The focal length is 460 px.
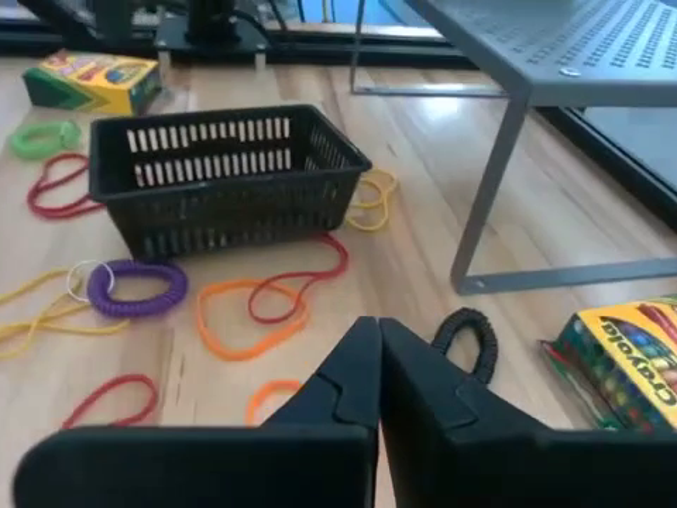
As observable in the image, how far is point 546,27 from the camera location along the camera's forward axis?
0.894ft

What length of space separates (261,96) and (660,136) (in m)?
2.95

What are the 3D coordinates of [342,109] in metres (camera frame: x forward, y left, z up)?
(0.479, -0.004, 0.151)

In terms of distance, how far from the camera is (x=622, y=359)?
0.743ft

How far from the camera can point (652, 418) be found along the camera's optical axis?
0.21m

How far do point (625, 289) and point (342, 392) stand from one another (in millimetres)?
309

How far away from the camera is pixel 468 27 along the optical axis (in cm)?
25.8

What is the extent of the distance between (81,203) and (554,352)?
0.32 metres

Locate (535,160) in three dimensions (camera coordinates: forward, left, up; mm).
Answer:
(438, -189, 90)

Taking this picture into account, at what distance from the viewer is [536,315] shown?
28.1 centimetres

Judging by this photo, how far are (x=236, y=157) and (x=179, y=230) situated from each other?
0.339ft

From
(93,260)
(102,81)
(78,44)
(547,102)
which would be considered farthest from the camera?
(78,44)

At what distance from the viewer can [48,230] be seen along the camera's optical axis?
29.7 cm

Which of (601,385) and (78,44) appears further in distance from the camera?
(78,44)

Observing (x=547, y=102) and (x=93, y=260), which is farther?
(x=93, y=260)

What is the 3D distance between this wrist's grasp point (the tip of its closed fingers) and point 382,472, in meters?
0.12

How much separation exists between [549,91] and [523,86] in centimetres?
1.1

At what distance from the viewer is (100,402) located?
0.692 ft

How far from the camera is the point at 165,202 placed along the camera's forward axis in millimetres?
243

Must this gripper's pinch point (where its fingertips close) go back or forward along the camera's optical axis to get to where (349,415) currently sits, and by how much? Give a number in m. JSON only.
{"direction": "back", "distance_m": 0.048}

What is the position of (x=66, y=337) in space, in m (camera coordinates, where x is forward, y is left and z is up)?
(0.236, 0.141, -0.044)

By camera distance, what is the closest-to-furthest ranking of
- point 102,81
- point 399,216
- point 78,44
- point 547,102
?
point 547,102
point 399,216
point 102,81
point 78,44

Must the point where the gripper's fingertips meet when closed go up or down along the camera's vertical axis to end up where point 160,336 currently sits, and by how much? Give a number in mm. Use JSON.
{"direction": "down", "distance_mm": 24}

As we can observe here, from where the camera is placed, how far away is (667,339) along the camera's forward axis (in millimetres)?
238

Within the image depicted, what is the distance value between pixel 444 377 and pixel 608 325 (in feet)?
0.70

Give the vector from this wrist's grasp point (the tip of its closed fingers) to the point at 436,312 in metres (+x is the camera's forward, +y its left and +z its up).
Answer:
(0.166, -0.048, -0.016)

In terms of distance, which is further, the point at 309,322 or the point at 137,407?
the point at 309,322
